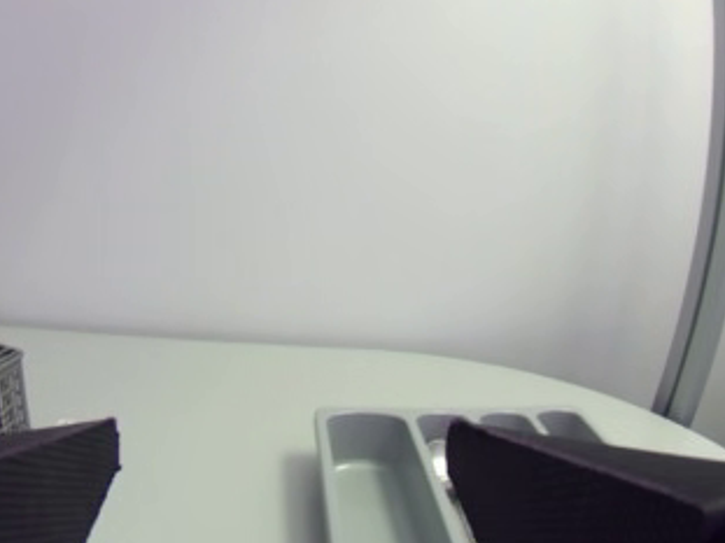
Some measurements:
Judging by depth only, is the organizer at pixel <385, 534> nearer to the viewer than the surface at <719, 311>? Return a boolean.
true
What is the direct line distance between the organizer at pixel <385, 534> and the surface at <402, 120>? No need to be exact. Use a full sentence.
The distance separating the organizer at pixel <385, 534> and the surface at <402, 120> is roughly 55 cm.
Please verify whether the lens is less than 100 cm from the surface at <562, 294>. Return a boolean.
true
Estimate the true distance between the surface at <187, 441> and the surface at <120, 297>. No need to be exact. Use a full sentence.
Taking depth into account, the surface at <187, 441> and the surface at <120, 297> are 34 cm apart.
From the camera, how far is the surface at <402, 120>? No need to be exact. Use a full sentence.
In this image, the depth of the surface at <402, 120> is roughly 74 cm.
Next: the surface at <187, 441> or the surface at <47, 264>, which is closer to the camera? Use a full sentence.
In this photo, of the surface at <187, 441> and the surface at <47, 264>, the one closer to the camera is the surface at <187, 441>.
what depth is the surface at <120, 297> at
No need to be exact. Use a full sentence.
Along the camera's viewing axis, the surface at <120, 297> is 74 cm out.
